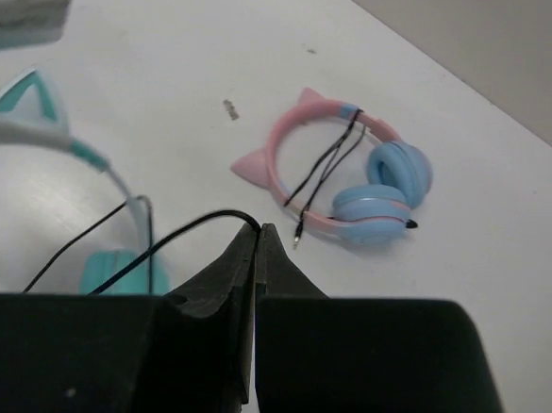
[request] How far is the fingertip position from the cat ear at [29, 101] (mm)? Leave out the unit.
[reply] 192
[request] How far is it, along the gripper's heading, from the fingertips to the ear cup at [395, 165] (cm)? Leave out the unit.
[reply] 21.6
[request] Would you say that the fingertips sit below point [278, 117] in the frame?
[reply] yes
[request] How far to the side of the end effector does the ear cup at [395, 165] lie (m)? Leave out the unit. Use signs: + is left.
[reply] -0.148
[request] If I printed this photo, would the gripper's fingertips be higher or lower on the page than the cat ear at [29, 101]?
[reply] lower
